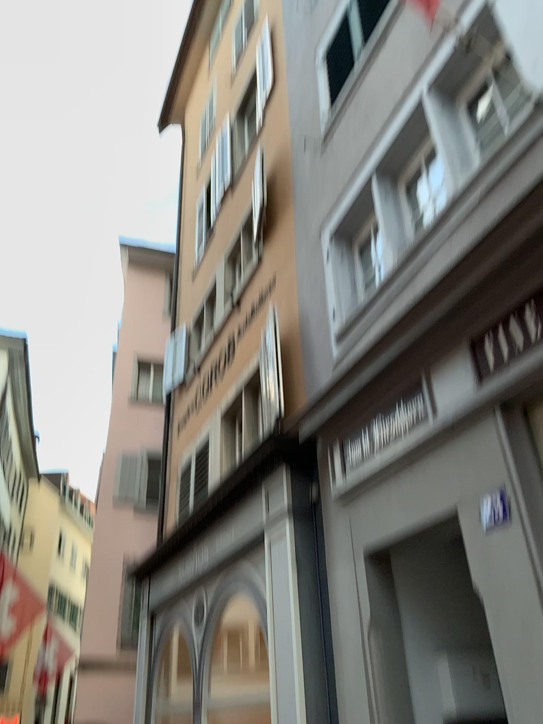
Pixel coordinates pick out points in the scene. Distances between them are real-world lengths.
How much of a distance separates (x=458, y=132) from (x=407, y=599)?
10.5 ft

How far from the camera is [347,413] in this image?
14.5 feet

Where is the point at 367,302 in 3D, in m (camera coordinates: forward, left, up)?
(4.52, -0.73, 0.39)

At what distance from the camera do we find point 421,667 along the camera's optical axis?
154 inches

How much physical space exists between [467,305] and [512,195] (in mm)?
607

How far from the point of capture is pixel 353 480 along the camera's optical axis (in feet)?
14.3

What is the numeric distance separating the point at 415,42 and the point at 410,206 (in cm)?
116

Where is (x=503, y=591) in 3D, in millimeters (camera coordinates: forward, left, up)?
(2889, -1119, -1134)

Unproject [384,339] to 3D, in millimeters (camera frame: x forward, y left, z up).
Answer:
(3613, -686, 91)

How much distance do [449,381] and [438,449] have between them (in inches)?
16.2

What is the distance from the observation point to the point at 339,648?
169 inches

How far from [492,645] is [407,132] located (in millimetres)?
3484

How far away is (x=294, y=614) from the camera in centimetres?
464

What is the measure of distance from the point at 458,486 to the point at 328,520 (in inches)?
63.4

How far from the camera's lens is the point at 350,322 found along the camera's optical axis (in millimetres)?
4766

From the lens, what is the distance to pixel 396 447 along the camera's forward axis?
12.7ft

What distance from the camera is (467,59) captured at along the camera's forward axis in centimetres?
402

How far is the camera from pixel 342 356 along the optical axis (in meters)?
4.67
